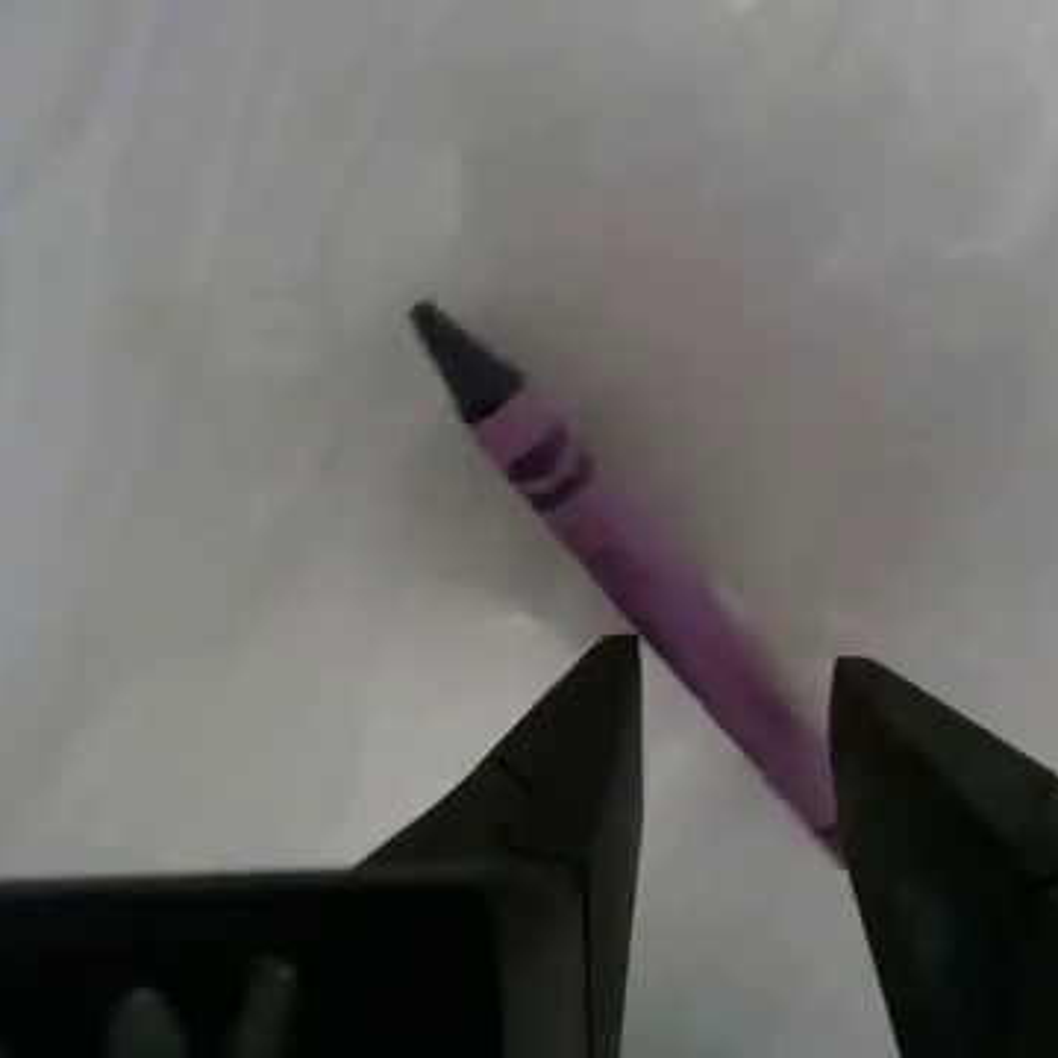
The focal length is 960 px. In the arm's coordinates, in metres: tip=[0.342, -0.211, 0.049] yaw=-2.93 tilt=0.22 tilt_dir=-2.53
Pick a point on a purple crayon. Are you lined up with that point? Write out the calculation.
Purple crayon: pixel (606, 556)
Where the gripper would land: (733, 664)
Offset right in the image ≈ -0.015 m
Offset up in the image ≈ 0.015 m
Image right, in the arm's axes = (cos(yaw), sin(yaw)) = (cos(-2.93), sin(-2.93)) = (-0.978, -0.210)
Image up, in the arm's axes = (-sin(yaw), cos(yaw)) = (0.210, -0.978)
Move = offset right · image right + offset up · image up = -0.015 · (-0.978, -0.210) + 0.015 · (0.210, -0.978) = (0.018, -0.012) m
Target = tip + move = (0.342, -0.211) + (0.018, -0.012) = (0.360, -0.223) m
Length of the move = √(0.018² + (-0.012)²) = 0.022 m
Lined up (within 0.02 m)? 0.022 ≥ 0.02, so no
